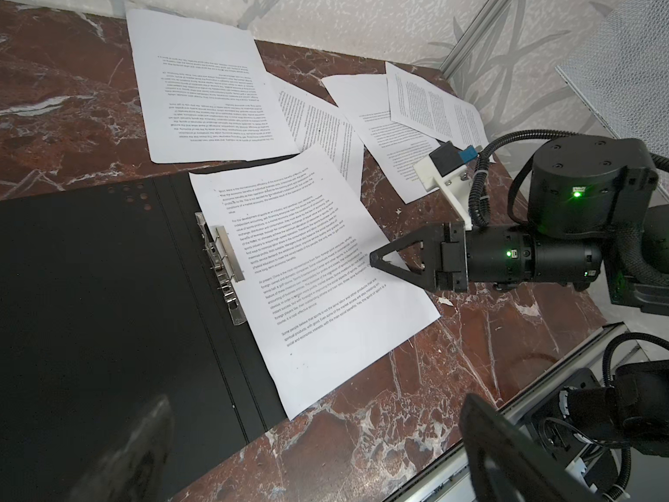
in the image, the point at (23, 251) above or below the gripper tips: above
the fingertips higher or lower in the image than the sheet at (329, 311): lower
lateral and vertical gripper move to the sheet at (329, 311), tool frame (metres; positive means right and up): [+0.023, -0.155]
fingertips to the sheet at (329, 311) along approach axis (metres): 0.240
